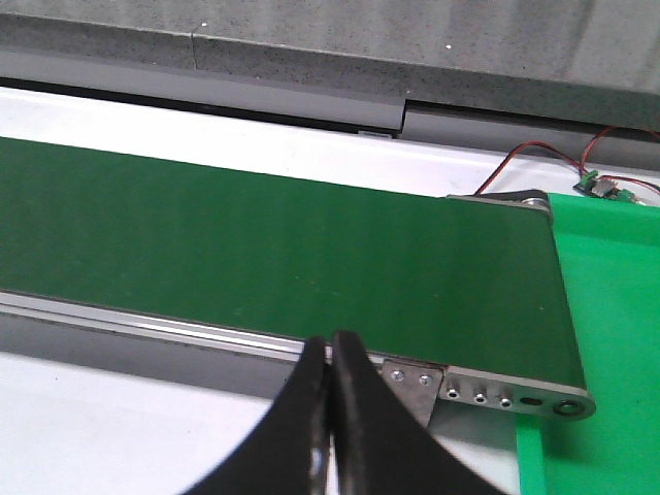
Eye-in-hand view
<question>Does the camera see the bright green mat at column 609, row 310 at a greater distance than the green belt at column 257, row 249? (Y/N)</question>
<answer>Y</answer>
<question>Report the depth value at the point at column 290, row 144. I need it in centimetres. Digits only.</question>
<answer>55.0</answer>
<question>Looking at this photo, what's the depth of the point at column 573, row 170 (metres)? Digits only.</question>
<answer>0.534</answer>
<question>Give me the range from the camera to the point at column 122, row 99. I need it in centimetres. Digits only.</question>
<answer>60.3</answer>
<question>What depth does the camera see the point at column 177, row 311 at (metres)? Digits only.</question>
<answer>0.303</answer>
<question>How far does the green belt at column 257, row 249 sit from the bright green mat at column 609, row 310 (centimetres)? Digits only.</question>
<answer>27.7</answer>
